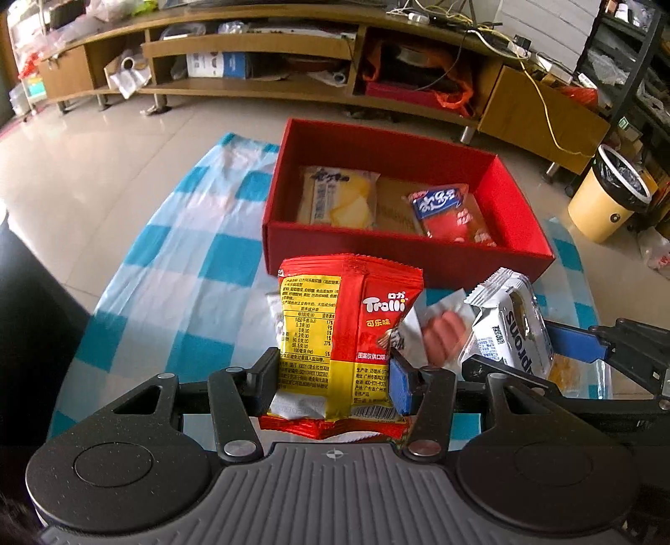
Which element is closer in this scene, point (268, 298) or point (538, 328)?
point (538, 328)

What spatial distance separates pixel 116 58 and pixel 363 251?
4.511ft

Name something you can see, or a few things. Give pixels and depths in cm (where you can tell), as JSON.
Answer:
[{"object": "pale tiled floor", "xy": [104, 167], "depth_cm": 75.2}, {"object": "yellow waste bin", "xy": [603, 201]}, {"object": "long wooden TV stand", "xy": [292, 50], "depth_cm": 67.5}, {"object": "yellow cable", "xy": [544, 109]}, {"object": "black shelving rack", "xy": [628, 63]}]

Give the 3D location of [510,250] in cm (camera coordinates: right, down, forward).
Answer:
(16.3, -3.1, 25.5)

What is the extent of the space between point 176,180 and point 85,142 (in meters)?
0.608

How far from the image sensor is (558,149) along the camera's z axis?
74.7 cm

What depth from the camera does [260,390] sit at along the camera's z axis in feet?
0.339

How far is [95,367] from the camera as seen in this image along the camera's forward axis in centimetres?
21.8

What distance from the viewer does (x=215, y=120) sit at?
0.895 m

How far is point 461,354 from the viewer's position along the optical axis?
0.244 m

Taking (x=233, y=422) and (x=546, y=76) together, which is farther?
(x=546, y=76)

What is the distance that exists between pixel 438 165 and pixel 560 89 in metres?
0.702

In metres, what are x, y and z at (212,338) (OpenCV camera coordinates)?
(-0.103, 0.046, 0.250)

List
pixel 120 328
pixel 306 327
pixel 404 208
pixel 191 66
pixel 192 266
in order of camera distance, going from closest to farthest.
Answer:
1. pixel 306 327
2. pixel 120 328
3. pixel 192 266
4. pixel 404 208
5. pixel 191 66

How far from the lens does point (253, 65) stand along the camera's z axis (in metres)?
0.815

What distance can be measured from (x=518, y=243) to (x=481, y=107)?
2.332ft

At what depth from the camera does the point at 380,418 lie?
0.130 metres

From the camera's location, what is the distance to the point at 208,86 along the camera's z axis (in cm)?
81.2
